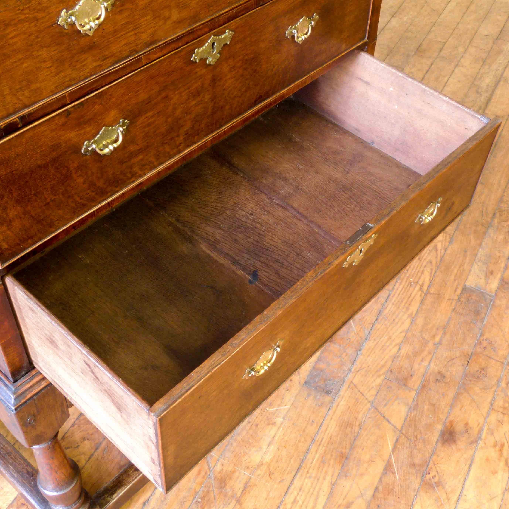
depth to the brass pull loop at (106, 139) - 5 feet
